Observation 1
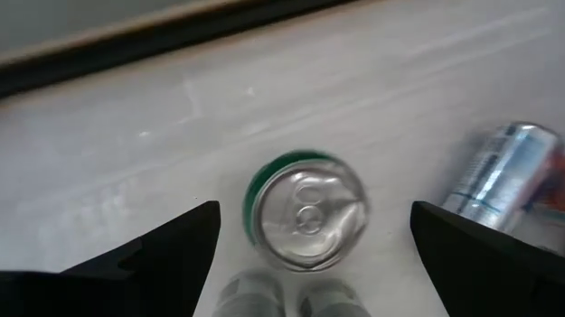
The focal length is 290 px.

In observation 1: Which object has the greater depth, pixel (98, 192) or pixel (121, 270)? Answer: Pixel (98, 192) is the more distant one.
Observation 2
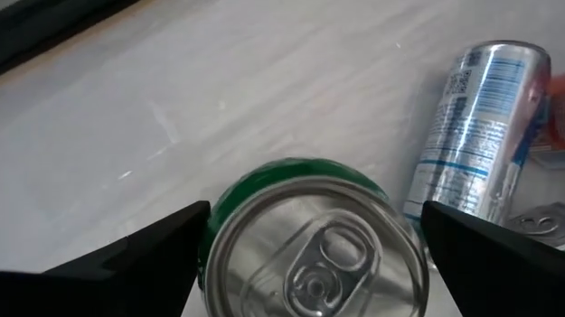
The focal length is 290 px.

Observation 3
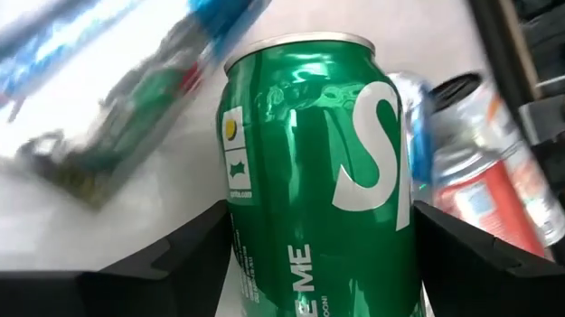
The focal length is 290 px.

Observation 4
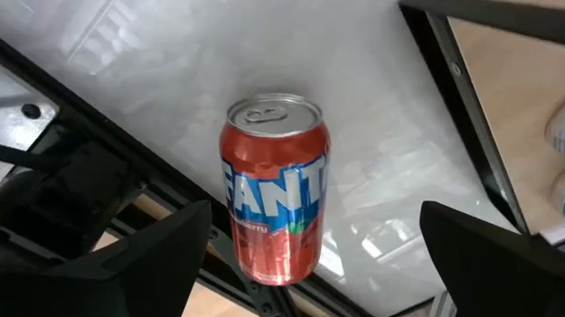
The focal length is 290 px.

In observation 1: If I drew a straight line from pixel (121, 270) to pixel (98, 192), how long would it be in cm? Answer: About 21.5cm, straight-line.
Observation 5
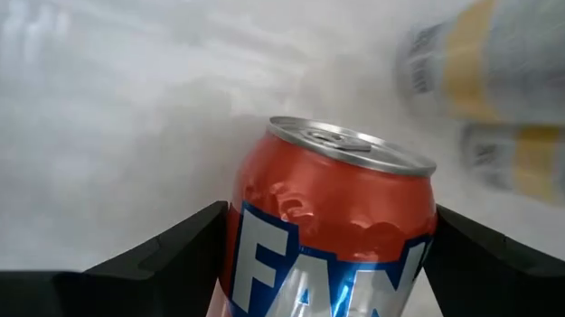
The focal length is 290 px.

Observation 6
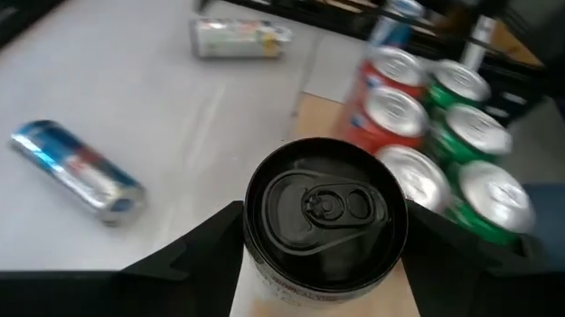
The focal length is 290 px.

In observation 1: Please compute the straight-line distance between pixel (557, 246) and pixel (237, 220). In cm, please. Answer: roughly 29.8cm
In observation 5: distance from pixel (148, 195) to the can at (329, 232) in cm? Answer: It's about 8.7cm.
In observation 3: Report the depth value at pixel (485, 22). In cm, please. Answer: Maybe 35.7cm.
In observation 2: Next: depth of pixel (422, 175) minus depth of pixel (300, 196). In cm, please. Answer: Pixel (422, 175) sits 8.0cm further back.
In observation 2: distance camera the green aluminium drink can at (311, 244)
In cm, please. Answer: Looks like 8.6cm.
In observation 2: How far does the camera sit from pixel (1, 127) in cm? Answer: 17.7cm.
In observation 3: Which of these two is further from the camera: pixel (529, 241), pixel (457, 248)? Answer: Pixel (529, 241), it's more distant.
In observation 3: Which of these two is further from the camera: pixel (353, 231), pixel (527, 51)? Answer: Pixel (527, 51) is further.
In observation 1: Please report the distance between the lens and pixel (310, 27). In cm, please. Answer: Roughly 25.3cm.
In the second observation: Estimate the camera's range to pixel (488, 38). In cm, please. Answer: I'd say 20.4cm.
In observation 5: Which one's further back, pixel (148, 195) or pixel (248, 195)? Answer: Pixel (148, 195).
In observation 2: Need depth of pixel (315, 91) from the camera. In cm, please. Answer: About 19.2cm from the camera.
